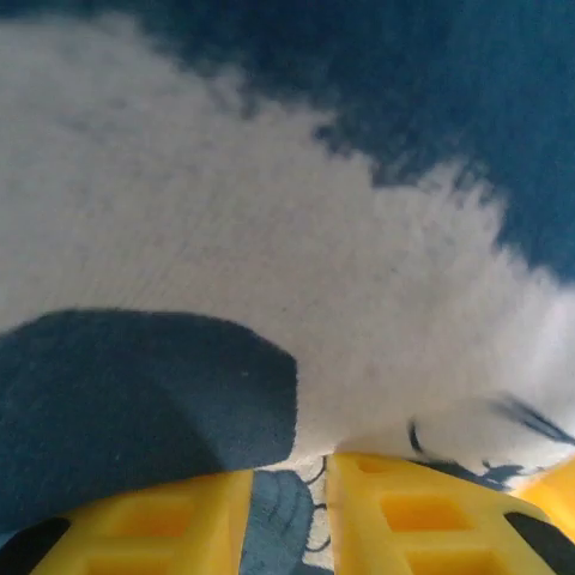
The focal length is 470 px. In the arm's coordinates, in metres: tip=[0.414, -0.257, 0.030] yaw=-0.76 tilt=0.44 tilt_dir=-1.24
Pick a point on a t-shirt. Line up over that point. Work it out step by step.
T-shirt: pixel (262, 276)
Going straight down, the gripper lands at: (283, 467)
Gap right in the picture ~ -0.004 m
Gap up in the picture ~ 0.049 m
Picture right, in the arm's axes = (cos(yaw), sin(yaw)) = (cos(-0.76), sin(-0.76)) = (0.725, -0.689)
Picture up, in the arm's axes = (-sin(yaw), cos(yaw)) = (0.689, 0.725)
Move = gap right * picture right + gap up * picture up = -0.004 * (0.725, -0.689) + 0.049 * (0.689, 0.725) = (0.031, 0.038) m
Goal = tip + move = (0.414, -0.257) + (0.031, 0.038) = (0.445, -0.219) m
Length of the move = sqrt(0.031**2 + 0.038**2) = 0.049 m
Lined up to begin with (within 0.02 m)? 0.049 >= 0.02, so no
